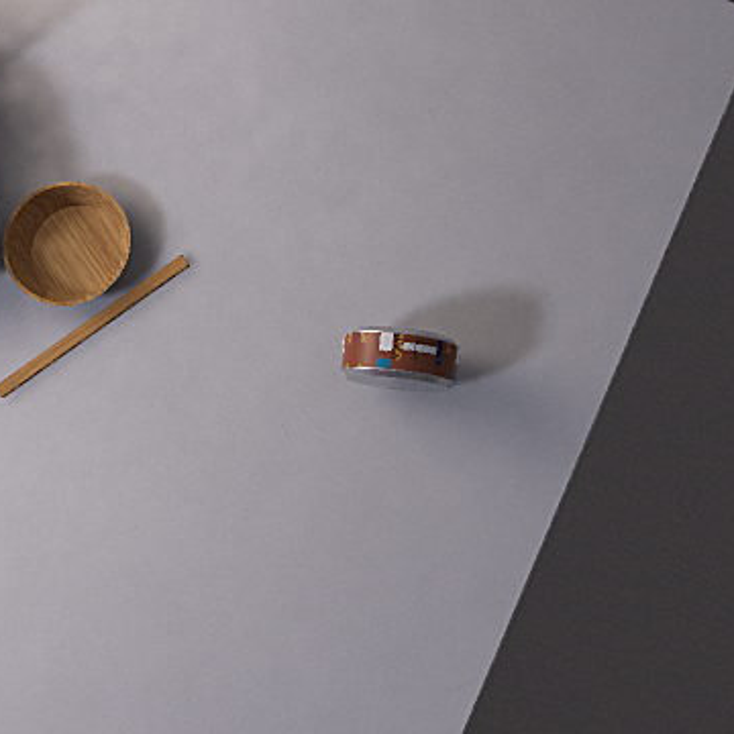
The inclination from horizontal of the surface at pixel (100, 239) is 0°.
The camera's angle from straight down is 9°.
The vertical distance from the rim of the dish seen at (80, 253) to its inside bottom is 2.1 centimeters.
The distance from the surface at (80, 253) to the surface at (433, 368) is 30.9 centimeters.
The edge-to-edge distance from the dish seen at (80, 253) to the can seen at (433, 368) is 18.4 centimeters.
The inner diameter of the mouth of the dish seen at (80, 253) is 9.3 centimeters.
